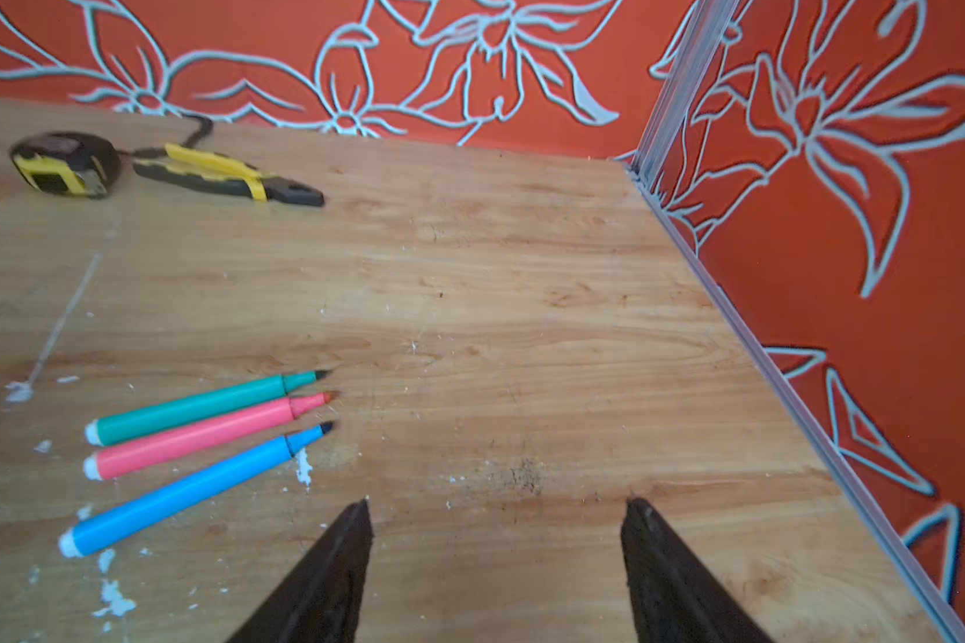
Input: Move the blue pen at x=99, y=532, not the camera: which way, horizontally, gets it centred in the image?
Output: right
Input: To back off from the pink pen at x=161, y=447, should the gripper slide right or left?
Output: right
Input: Horizontally, is the green pen at x=111, y=430 to the left or right of the gripper in the frame?
Output: left
Input: To reach the blue pen at x=99, y=532, which vertical direction in the picture must the green pen at x=111, y=430 travel?
Output: down
